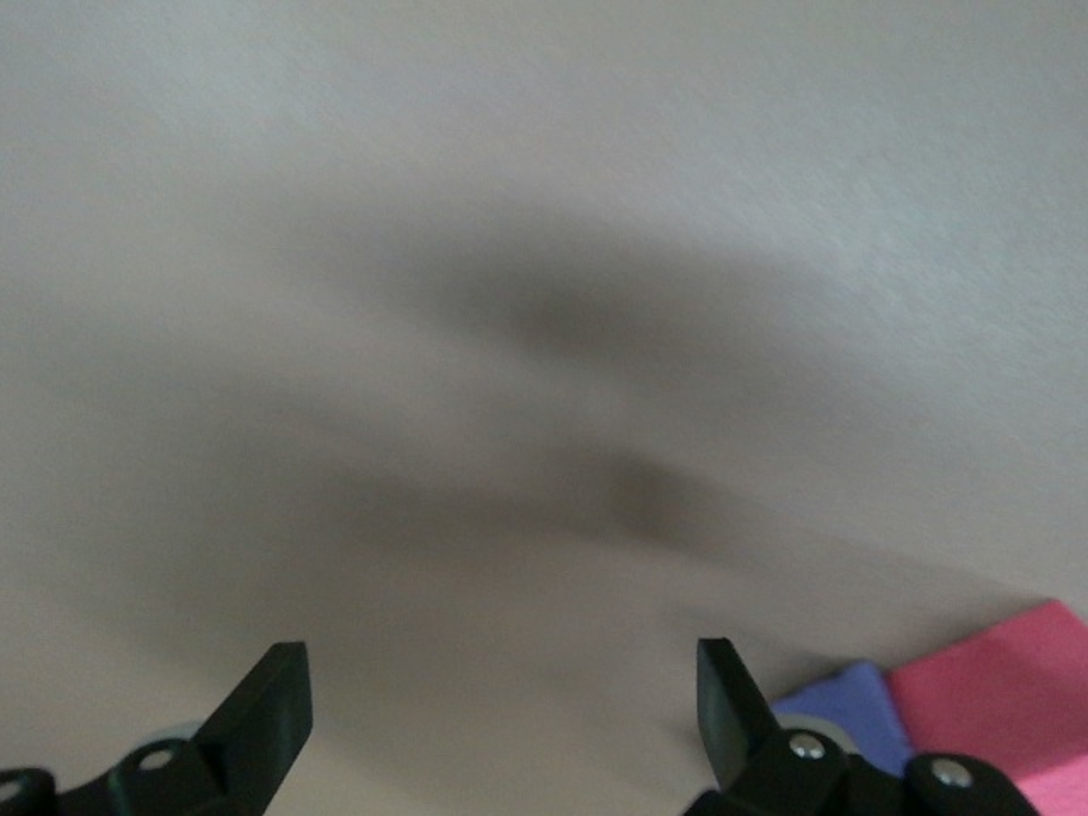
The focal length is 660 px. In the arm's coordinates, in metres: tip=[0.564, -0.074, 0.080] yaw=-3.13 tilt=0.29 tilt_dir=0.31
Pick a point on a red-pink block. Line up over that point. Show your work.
Red-pink block: pixel (998, 697)
Going straight down, the gripper lands at: (579, 526)
Gap right in the image ≈ 0.132 m
Gap up in the image ≈ -0.031 m
Image right, in the arm's axes = (cos(yaw), sin(yaw)) = (cos(-3.13), sin(-3.13)) = (-1.000, -0.012)
Image up, in the arm's axes = (-sin(yaw), cos(yaw)) = (0.012, -1.000)
Move = gap right × image right + gap up × image up = 0.132 × (-1.000, -0.012) + (-0.031) × (0.012, -1.000) = (-0.132, 0.029) m
Target = tip + move = (0.564, -0.074) + (-0.132, 0.029) = (0.432, -0.045) m
Length of the move = √((-0.132)² + 0.029²) = 0.135 m
Lined up before the move (within 0.02 m)? 0.135 ≥ 0.02, so no
